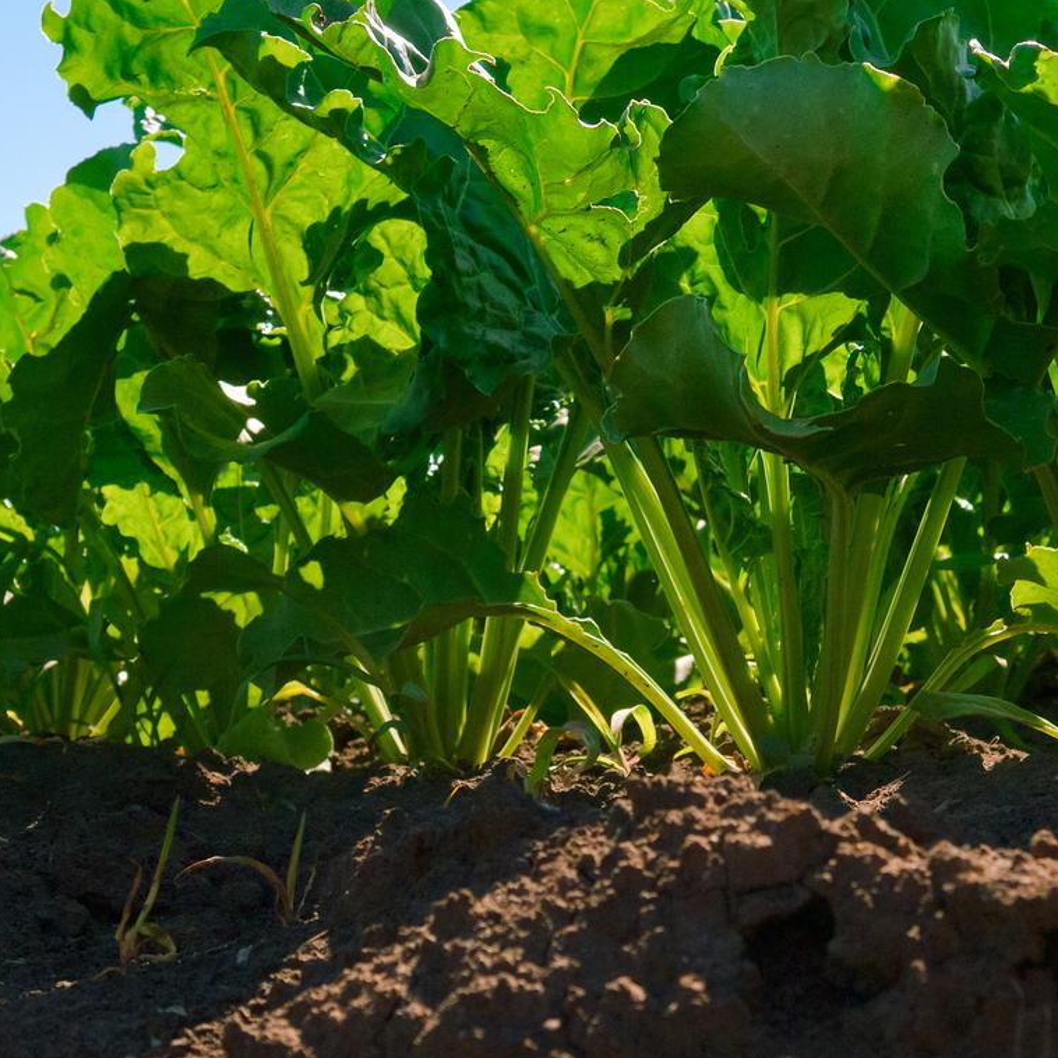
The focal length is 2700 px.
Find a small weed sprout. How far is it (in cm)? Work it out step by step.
Pixel: (145, 923)
Edges: (131, 962), (176, 800)
Size in pixels = sqrt((176 - 131)**2 + (962 - 800)**2) = 168 px
Real size ~ 6.3 cm
Depth = focal length * real size / size in pixels = 2700 * 6.3 / 168 = 101.2 cm
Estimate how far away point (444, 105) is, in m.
1.03
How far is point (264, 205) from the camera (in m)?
1.23
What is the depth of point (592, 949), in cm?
80.1
